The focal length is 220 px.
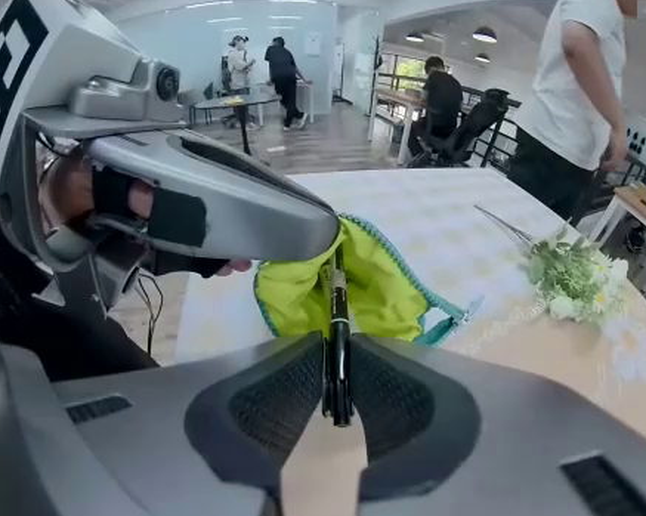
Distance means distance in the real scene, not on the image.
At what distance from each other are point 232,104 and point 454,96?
2165 mm

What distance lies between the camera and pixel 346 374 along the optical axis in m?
0.108

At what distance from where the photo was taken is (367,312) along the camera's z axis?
0.131 meters

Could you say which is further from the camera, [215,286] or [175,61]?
[175,61]

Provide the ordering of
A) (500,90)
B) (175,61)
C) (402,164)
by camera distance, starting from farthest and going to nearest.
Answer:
(175,61)
(402,164)
(500,90)

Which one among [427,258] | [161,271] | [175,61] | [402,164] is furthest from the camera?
[175,61]

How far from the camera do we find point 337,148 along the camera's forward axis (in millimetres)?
2871

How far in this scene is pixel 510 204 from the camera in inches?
16.66

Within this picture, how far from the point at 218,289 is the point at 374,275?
0.215m

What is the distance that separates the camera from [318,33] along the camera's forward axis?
3.144 metres

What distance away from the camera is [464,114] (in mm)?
1750

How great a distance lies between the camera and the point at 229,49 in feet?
9.777

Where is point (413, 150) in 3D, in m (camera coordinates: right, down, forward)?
(1.058, -1.246, 2.281)

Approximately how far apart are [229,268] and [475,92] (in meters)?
3.339

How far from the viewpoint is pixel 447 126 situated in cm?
181.3

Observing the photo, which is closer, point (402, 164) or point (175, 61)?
point (402, 164)

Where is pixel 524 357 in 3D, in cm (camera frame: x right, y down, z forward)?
(22.6, 12.4, 19.5)

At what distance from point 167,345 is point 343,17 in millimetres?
6167

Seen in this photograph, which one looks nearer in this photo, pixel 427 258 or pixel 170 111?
pixel 170 111

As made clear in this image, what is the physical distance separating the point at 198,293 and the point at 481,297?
1.166 feet

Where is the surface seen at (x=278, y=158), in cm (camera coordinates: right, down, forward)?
(-56.3, -121.0, 255.1)

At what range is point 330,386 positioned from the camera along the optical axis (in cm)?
10.8

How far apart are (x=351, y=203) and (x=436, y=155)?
213.1 cm
